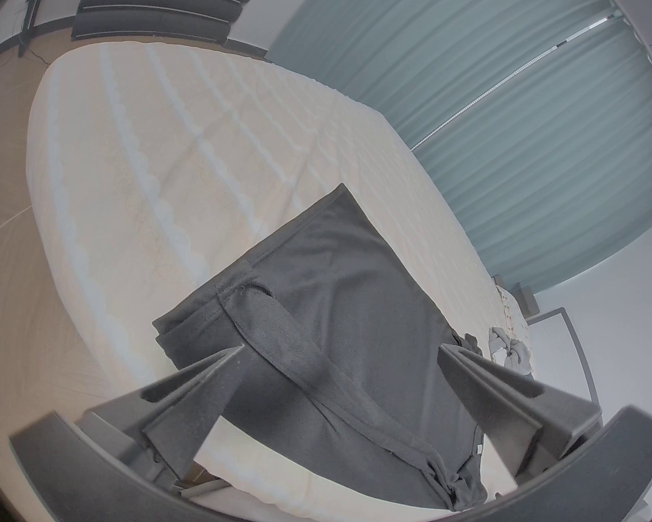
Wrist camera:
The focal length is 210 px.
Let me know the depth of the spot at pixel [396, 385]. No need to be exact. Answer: 226 millimeters
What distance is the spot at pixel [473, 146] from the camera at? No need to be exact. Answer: 1114 millimeters
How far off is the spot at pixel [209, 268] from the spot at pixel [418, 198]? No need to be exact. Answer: 704 millimeters
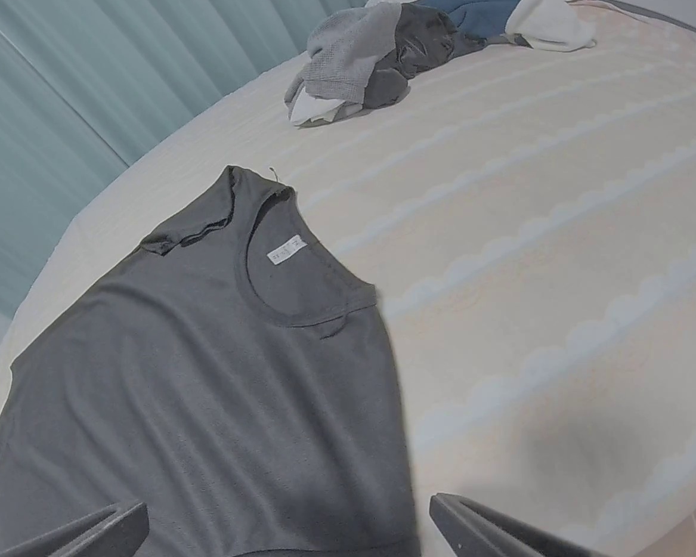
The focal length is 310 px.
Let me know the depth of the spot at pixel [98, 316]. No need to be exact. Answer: 330 millimeters
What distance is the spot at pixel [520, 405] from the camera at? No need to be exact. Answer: 132 millimeters
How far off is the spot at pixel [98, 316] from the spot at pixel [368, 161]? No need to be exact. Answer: 388 millimeters
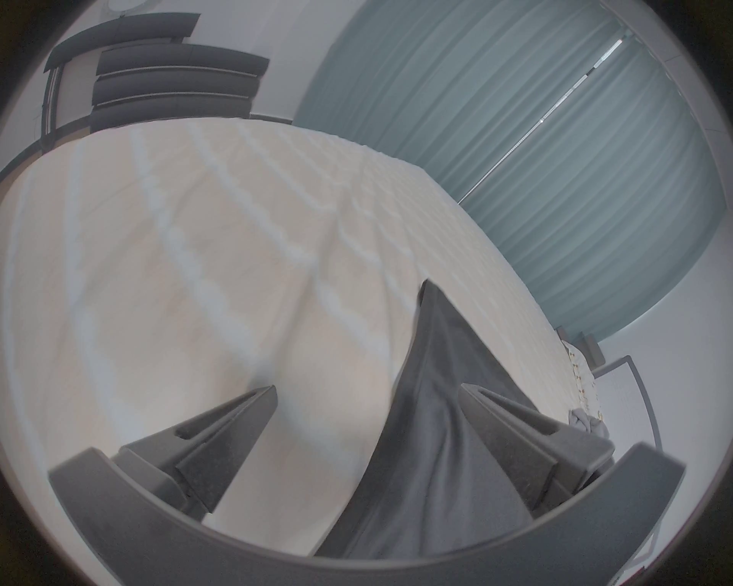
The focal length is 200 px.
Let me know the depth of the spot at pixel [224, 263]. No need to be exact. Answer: 114 millimeters
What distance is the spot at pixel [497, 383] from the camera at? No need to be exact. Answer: 210 millimeters
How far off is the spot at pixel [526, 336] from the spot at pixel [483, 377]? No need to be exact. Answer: 366 millimeters
